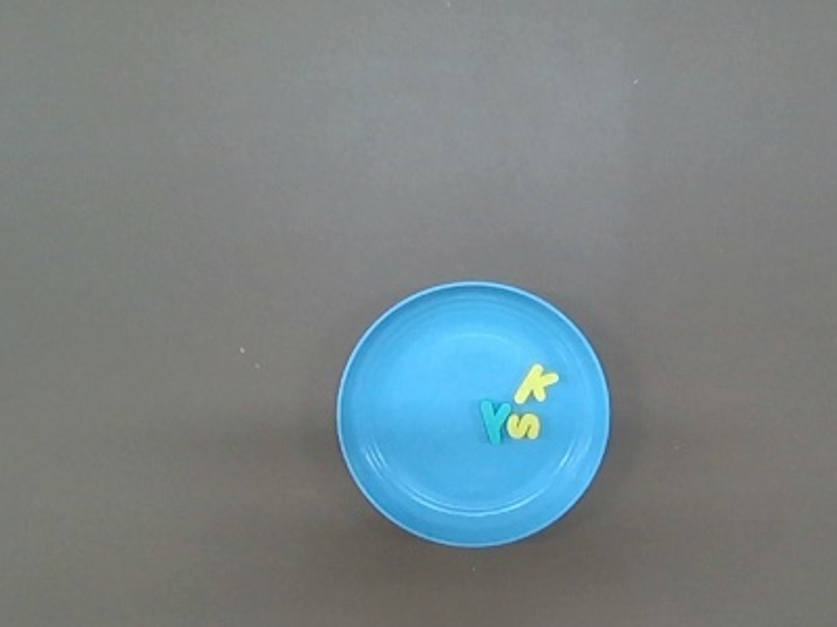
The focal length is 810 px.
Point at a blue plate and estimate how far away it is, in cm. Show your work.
Location: (471, 410)
Opposite edges: (337, 414), (607, 414)
Apparent size = 607 − 337 = 270 px
Actual size ≈ 19.8 cm
Depth = focal length × actual size ÷ apparent size = 810 × 19.8 ÷ 270 = 59.4 cm
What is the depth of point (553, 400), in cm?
61.1
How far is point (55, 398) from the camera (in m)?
0.612
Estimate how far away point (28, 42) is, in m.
0.568
